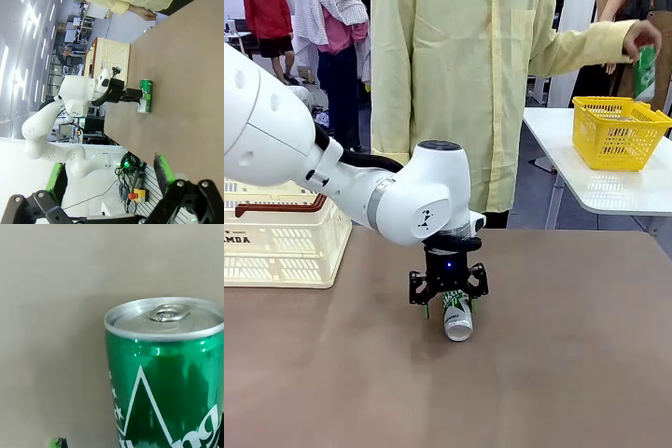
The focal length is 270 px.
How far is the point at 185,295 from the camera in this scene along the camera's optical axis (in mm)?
135

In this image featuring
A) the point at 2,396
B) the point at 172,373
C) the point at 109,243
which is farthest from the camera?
the point at 2,396

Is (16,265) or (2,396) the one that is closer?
(16,265)

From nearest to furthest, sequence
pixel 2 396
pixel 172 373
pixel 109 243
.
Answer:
pixel 172 373
pixel 109 243
pixel 2 396

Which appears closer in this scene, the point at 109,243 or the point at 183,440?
the point at 183,440

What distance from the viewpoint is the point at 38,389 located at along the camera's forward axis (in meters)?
0.150

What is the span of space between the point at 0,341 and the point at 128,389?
7.8 centimetres

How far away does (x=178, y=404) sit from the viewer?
3.74 inches

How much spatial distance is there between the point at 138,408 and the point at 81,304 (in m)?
0.060

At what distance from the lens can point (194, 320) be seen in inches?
3.91

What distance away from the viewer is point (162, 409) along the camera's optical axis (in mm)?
96

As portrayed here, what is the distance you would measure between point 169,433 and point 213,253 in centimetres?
8.9

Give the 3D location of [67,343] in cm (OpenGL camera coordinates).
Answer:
(-2.3, -0.4, -14.1)

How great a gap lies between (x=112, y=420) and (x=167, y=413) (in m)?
0.071

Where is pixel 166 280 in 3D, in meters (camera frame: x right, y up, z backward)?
(0.027, 0.027, -0.131)

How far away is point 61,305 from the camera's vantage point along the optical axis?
0.133 meters

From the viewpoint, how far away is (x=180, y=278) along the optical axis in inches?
5.17

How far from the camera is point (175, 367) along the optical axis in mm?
90

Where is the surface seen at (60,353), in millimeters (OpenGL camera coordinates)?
(-27, -9, -143)

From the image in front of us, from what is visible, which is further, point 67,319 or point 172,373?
point 67,319

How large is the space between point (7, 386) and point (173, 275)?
10.9cm

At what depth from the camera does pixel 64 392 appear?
152 mm
